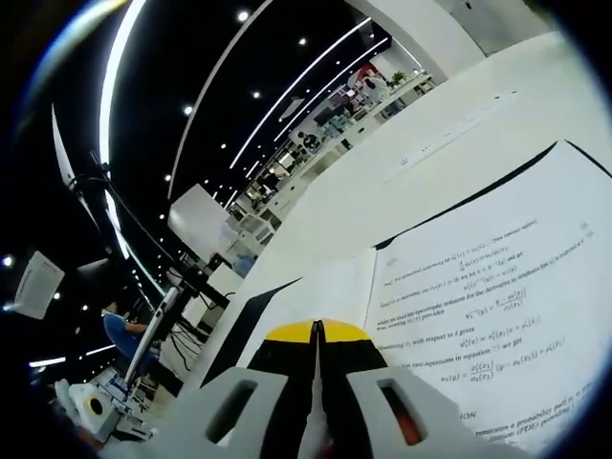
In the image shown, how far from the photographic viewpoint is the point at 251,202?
5040 mm

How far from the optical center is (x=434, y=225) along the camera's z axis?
12.7cm

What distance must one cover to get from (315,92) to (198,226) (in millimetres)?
5134

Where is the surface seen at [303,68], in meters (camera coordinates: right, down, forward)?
(-0.251, -3.997, 3.656)

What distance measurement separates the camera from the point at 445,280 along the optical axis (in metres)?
0.09

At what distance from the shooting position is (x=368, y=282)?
0.14 meters

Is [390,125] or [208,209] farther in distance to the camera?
[208,209]

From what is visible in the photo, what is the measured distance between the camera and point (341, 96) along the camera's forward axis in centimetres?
398.9

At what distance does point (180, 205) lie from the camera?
12.560ft

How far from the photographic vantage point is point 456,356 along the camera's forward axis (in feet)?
0.19

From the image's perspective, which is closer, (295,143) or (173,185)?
(173,185)

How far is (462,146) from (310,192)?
65.1 centimetres

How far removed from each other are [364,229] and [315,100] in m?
6.52

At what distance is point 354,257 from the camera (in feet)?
0.62

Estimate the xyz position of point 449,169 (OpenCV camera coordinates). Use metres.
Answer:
(0.141, -0.067, 0.168)

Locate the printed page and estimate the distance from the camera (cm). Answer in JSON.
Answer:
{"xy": [478, 287], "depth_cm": 7.1}

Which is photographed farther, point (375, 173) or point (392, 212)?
point (375, 173)

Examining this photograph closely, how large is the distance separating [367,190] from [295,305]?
0.21 metres
